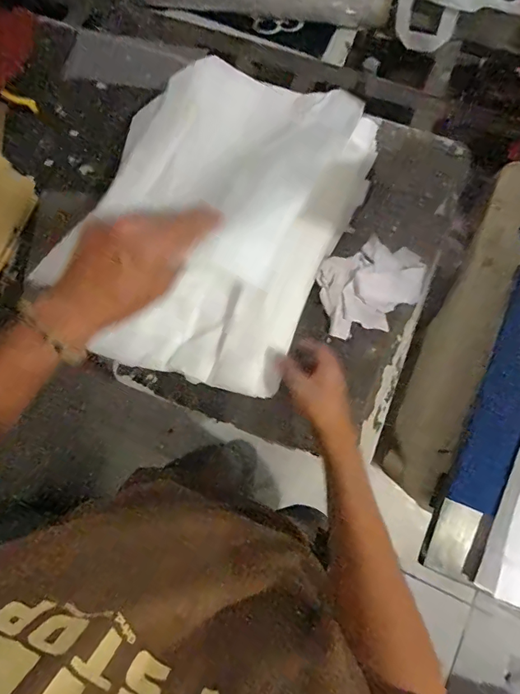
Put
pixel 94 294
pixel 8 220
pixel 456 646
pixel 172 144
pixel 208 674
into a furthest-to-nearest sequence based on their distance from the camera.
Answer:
1. pixel 8 220
2. pixel 172 144
3. pixel 456 646
4. pixel 94 294
5. pixel 208 674

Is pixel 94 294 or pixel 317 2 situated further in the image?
pixel 317 2

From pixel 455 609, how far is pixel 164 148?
66.0 centimetres

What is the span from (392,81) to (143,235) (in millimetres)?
592

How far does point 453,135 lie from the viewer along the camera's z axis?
2.415 feet

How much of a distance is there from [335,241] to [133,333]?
329 mm

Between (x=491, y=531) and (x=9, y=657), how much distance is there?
45.5cm

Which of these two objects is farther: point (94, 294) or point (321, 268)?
point (321, 268)

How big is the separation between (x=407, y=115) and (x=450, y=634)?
0.75 meters

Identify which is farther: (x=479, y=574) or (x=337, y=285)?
(x=337, y=285)

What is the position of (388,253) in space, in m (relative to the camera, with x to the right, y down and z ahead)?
(0.192, -0.140, 0.646)

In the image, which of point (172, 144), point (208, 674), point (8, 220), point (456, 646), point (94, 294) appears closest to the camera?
point (208, 674)

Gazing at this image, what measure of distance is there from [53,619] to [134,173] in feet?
1.64

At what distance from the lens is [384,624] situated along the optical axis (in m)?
0.37

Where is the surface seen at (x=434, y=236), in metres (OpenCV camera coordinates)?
(0.267, -0.169, 0.656)

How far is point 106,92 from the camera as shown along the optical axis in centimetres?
74.1

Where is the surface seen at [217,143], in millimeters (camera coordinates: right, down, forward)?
(-59, -280, 593)

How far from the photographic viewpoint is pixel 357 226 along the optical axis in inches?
26.15

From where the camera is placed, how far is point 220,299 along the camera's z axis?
59.5 centimetres

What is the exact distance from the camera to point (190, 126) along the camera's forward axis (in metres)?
0.60

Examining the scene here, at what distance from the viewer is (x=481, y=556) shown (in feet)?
1.52

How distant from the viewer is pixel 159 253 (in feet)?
1.22

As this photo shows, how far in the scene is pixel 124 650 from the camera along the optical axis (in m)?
0.25
